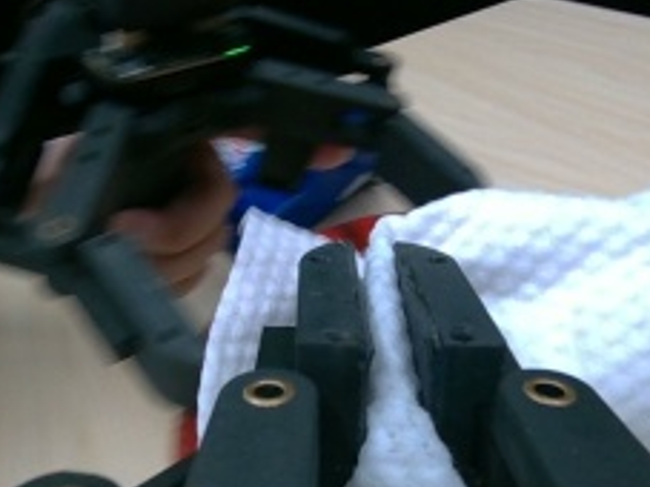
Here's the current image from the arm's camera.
Can you measure pixel (605,44) to pixel (84,442) (mm)? -> ~492 mm
Can you measure pixel (101,78) to pixel (539,95) (mm)? -> ~374 mm
Can you measure the white cloth located at (628,339) to pixel (459,95) (mm)? -> ~398 mm
Can you measure pixel (408,98) to pixel (473,419) (mm)? -> ~444 mm
Depth to pixel (101,78), please. Answer in mm. -> ~165 mm
